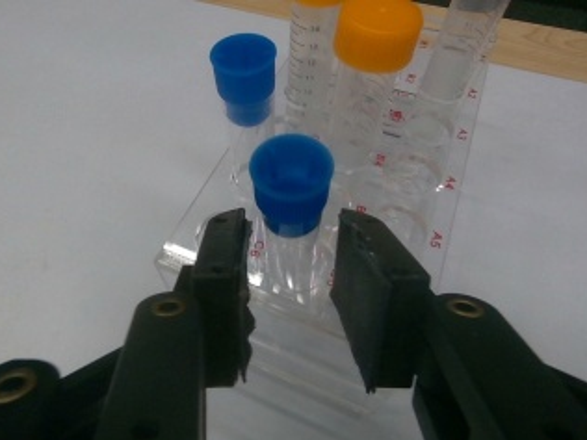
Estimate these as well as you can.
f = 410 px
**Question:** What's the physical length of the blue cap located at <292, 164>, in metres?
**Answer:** Best guess, 0.019 metres.

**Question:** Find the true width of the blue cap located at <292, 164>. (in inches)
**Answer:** 0.5 inches or so.

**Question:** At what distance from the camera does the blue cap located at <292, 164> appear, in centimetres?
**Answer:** The camera is 7.0 centimetres from the blue cap located at <292, 164>.

